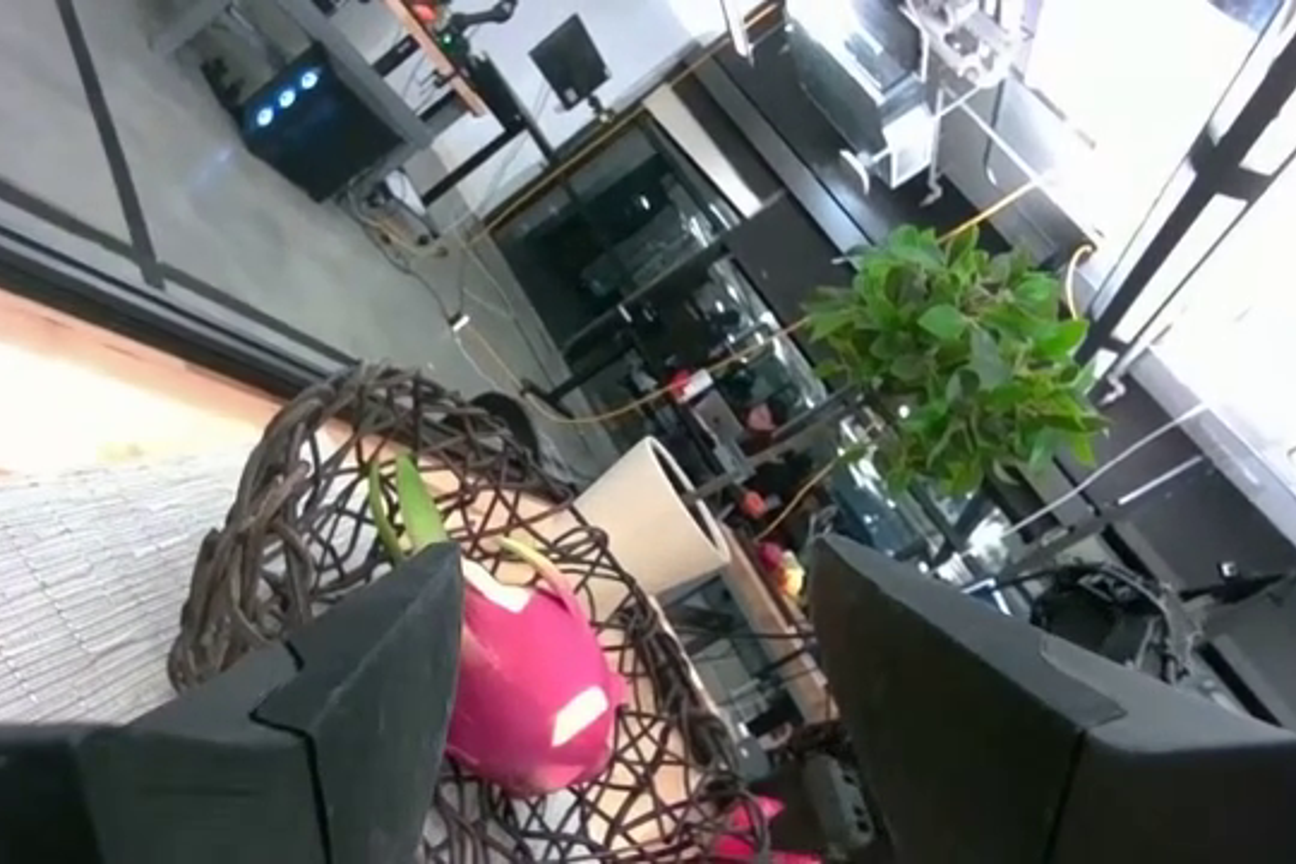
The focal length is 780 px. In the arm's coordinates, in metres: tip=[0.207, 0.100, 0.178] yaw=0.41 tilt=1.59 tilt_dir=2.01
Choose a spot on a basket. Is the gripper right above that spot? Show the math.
Basket: pixel (294, 553)
Where the gripper would land: below the image
Offset right in the image ≈ -0.017 m
Offset up in the image ≈ 0.071 m
Image right, in the arm's axes = (cos(yaw), sin(yaw)) = (cos(0.41), sin(0.41)) = (0.917, 0.399)
Image up, in the arm's axes = (-sin(yaw), cos(yaw)) = (-0.399, 0.917)
Move = offset right × image right + offset up × image up = -0.017 × (0.917, 0.399) + 0.071 × (-0.399, 0.917) = (-0.044, 0.058) m
Target = tip + move = (0.207, 0.100) + (-0.044, 0.058) = (0.163, 0.158) m
Distance to move = √((-0.044)² + 0.058²) = 0.073 m
Lined up (within 0.02 m)? 0.073 ≥ 0.02, so no
